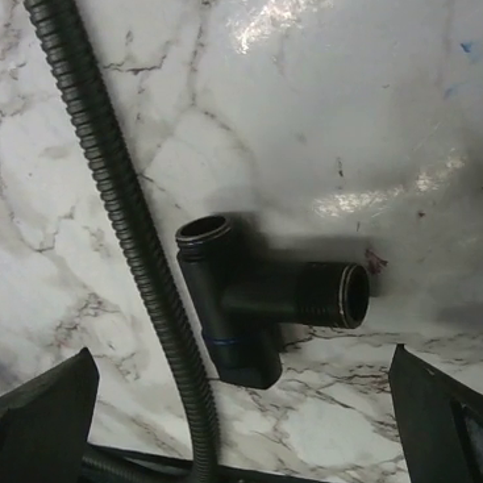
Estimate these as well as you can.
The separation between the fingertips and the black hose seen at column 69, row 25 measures 0.120 m.
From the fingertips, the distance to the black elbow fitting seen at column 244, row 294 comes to 0.028 m.
